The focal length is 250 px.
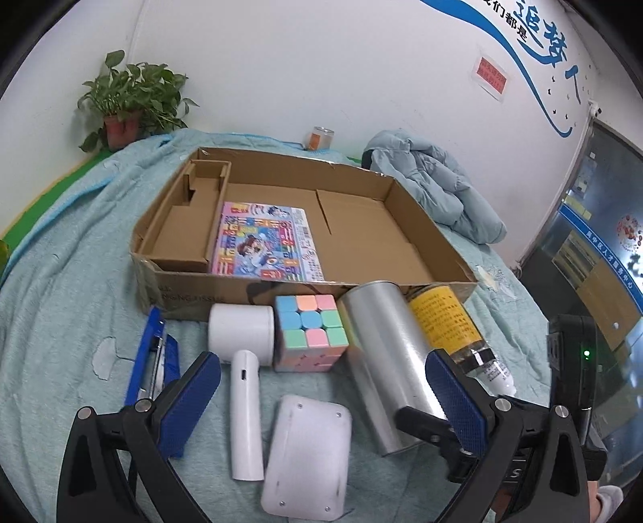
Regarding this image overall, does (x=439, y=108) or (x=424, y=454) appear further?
(x=439, y=108)

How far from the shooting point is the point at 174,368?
181mm

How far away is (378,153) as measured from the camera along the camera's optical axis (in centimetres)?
62.1

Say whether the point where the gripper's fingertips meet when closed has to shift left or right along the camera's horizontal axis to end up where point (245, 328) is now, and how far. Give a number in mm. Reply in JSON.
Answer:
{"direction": "left", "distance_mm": 63}

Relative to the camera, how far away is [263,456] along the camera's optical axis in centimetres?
15.1

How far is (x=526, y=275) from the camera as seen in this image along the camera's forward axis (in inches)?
73.22

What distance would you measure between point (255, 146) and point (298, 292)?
0.72 metres

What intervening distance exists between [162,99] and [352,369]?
95.6 cm

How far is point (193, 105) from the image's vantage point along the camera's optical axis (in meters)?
0.68

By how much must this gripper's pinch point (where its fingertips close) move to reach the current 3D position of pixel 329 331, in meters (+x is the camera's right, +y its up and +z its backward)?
(0.007, -0.010, -0.083)

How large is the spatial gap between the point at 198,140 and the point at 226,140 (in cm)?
9.8

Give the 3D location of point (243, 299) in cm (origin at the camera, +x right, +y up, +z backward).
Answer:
(-7.4, -1.9, -22.5)

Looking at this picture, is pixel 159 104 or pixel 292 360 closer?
pixel 292 360

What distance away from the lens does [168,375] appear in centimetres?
17.1

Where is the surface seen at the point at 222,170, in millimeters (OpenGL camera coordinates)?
(-177, 194, -385)

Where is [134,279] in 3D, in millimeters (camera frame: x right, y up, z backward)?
(-230, 0, -241)

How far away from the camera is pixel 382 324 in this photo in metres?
0.21

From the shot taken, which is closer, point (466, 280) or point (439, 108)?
point (466, 280)

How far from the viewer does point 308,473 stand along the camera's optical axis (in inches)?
5.67

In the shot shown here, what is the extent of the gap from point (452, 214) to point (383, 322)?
53.5cm

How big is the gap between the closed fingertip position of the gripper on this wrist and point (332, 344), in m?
0.08

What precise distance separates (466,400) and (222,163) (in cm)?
45.5

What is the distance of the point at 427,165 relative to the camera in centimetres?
59.9

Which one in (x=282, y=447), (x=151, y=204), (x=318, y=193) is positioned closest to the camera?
(x=282, y=447)

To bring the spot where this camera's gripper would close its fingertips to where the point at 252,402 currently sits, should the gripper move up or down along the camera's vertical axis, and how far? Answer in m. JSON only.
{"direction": "down", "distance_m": 0.060}

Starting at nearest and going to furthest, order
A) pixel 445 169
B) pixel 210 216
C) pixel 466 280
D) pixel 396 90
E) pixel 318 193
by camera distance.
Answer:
pixel 210 216 < pixel 466 280 < pixel 318 193 < pixel 445 169 < pixel 396 90

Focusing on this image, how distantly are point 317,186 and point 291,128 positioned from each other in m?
0.54
